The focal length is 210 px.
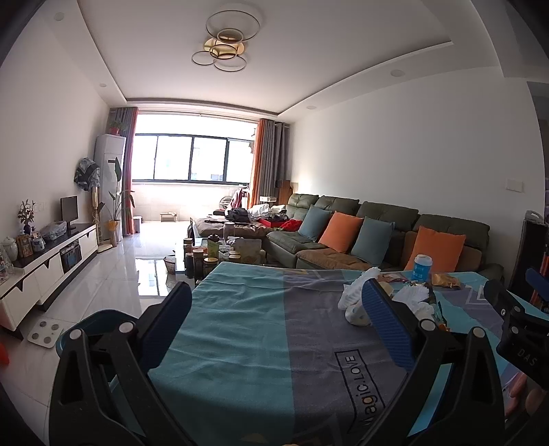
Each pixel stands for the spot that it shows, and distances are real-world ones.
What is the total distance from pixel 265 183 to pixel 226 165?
177.4cm

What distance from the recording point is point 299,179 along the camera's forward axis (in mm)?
3795

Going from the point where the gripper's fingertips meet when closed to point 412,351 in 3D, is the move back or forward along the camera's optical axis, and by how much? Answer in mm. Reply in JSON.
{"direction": "back", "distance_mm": 74}

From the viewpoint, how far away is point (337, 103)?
2817 mm

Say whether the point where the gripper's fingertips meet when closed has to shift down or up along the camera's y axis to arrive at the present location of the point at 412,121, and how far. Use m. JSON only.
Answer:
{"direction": "up", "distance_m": 1.101}

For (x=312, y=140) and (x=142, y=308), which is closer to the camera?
(x=142, y=308)

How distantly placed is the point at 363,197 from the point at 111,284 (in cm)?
296.6

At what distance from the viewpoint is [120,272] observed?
1.825 meters

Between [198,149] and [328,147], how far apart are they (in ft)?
11.286

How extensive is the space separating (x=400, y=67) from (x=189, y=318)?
2.538 metres

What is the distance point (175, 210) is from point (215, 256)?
4078 mm

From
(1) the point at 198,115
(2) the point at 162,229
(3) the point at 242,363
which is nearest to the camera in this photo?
(3) the point at 242,363

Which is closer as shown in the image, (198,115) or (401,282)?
(401,282)

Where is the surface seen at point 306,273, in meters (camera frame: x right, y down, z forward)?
(0.084, 0.142, 0.569)

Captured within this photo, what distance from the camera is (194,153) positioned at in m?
4.896

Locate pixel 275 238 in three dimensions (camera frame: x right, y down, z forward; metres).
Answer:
(-0.012, 0.200, 2.471)

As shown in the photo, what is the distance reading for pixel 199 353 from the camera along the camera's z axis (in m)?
0.232

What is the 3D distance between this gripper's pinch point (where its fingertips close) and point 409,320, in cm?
8.4

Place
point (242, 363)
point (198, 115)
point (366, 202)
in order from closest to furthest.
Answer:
1. point (242, 363)
2. point (366, 202)
3. point (198, 115)

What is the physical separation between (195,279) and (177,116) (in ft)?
12.670

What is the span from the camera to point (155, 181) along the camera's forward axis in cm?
450.8

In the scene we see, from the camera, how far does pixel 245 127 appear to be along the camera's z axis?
455.7 centimetres

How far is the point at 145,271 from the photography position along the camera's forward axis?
2002mm

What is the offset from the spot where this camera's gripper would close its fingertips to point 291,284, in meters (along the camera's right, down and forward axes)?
(0.035, 0.115, 0.362)

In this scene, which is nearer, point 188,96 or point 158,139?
point 188,96

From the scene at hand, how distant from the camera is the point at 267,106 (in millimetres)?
3444

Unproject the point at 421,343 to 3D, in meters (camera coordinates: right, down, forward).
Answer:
(0.056, 0.047, 0.057)
